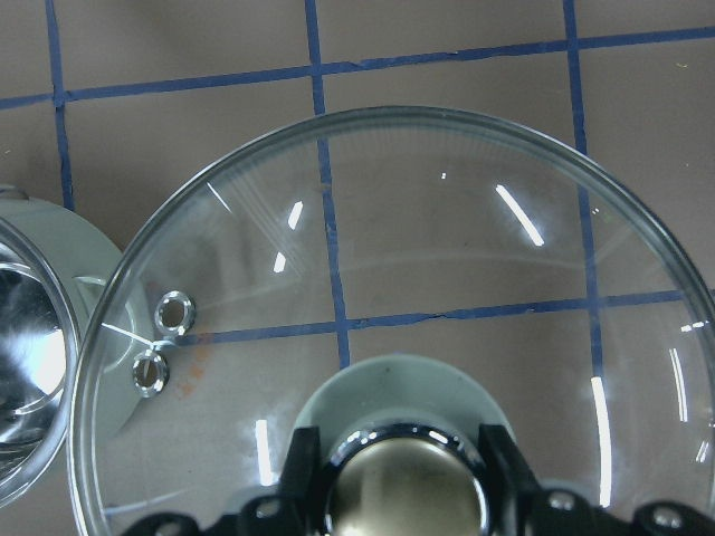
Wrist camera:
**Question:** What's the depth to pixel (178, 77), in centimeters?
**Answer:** 47.9 cm

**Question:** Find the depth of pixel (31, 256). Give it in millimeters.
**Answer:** 353 mm

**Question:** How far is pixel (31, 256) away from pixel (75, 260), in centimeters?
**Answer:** 3.1 cm

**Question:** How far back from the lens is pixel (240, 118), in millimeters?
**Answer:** 480 mm

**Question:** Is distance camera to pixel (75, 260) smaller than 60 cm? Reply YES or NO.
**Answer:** YES

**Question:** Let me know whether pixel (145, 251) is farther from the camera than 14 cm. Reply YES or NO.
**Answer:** YES

